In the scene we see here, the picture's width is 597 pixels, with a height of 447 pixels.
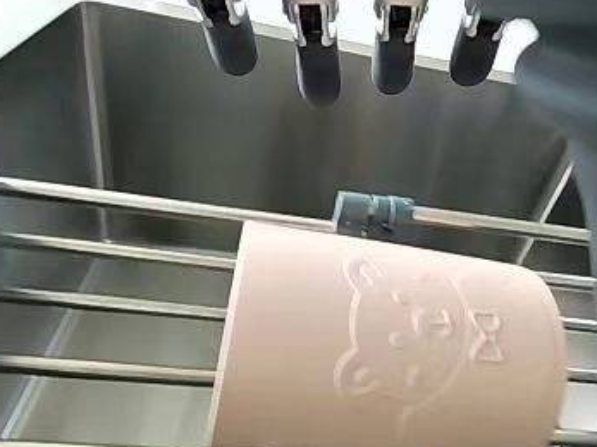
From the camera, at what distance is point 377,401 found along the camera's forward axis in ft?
0.548

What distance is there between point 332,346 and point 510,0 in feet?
0.417

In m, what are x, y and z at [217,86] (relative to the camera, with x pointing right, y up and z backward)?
(-0.054, 0.095, -0.386)

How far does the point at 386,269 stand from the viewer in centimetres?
18.0

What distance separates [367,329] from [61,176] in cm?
26.4

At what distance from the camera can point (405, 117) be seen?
384 millimetres

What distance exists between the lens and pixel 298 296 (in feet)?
0.558

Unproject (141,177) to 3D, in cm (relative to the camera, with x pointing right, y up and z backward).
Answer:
(-11.3, 3.5, -42.9)

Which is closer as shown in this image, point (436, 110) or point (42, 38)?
point (42, 38)

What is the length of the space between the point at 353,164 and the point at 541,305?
244 mm

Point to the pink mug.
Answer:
(386,349)

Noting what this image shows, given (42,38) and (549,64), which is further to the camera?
(42,38)

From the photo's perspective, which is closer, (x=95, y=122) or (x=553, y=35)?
(x=553, y=35)

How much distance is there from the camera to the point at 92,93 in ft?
1.275

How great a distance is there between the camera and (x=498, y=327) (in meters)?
0.173

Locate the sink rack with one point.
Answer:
[47,363]

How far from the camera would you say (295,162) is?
0.412 meters

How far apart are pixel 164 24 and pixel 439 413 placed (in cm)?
30.5

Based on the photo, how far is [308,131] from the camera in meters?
0.397
